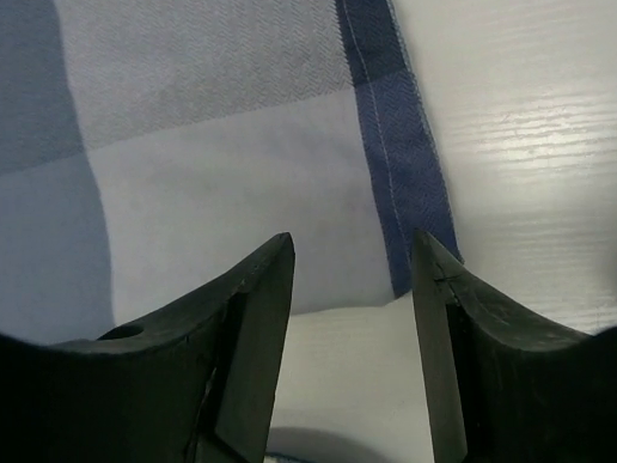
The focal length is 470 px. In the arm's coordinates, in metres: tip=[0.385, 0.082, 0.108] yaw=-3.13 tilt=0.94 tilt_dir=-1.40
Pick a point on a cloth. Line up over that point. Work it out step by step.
Cloth: pixel (200, 85)
Spot straight below the gripper: (391, 230)
Error right in the image ≈ -0.094 m
Error up in the image ≈ 0.073 m
Image right, in the arm's axes = (cos(yaw), sin(yaw)) = (cos(-3.13), sin(-3.13)) = (-1.000, -0.012)
Image up, in the arm's axes = (-sin(yaw), cos(yaw)) = (0.012, -1.000)
Move = error right × image right + error up × image up = -0.094 × (-1.000, -0.012) + 0.073 × (0.012, -1.000) = (0.095, -0.072) m
Target = tip + move = (0.385, 0.082) + (0.095, -0.072) = (0.480, 0.010) m
Distance to move = √(0.095² + (-0.072)²) = 0.119 m
Lined up before moving (within 0.02 m)? 0.119 ≥ 0.02, so no
